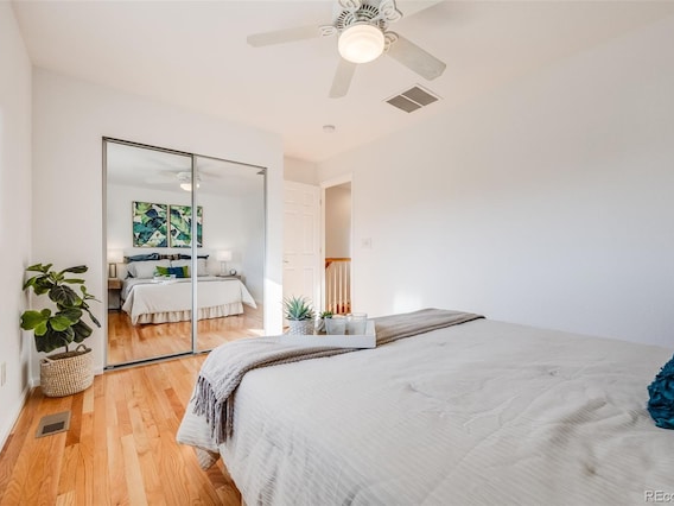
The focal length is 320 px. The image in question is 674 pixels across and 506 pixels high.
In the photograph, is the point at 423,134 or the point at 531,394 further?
the point at 423,134

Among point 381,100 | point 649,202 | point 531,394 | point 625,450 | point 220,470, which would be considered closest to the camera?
point 625,450

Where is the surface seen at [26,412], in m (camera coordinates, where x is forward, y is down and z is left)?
(2.08, 1.03, 2.00)

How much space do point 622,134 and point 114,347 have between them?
4333 millimetres

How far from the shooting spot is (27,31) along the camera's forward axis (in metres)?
2.13

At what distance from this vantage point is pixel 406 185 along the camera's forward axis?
3594 millimetres

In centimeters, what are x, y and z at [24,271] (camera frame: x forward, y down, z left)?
(231, 13, 223)

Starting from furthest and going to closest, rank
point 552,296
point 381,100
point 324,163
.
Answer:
point 324,163 → point 381,100 → point 552,296

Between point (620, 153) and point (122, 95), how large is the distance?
13.1 ft

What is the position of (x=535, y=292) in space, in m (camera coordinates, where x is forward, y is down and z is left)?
(2.53, 0.32, -1.60)

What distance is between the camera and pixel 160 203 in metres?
3.15

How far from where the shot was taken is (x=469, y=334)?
1.74m

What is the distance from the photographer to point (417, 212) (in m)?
3.48

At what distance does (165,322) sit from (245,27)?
270 centimetres

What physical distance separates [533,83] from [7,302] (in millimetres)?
3950

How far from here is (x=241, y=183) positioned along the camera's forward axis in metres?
3.65

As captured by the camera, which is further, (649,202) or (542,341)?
(649,202)

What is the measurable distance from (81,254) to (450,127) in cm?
352

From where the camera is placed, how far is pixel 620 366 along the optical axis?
1.23 metres

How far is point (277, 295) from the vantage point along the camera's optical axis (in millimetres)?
3867

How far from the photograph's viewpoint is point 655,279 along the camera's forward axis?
1981mm

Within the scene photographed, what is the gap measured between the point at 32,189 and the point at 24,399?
154 cm

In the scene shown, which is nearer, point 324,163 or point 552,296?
point 552,296
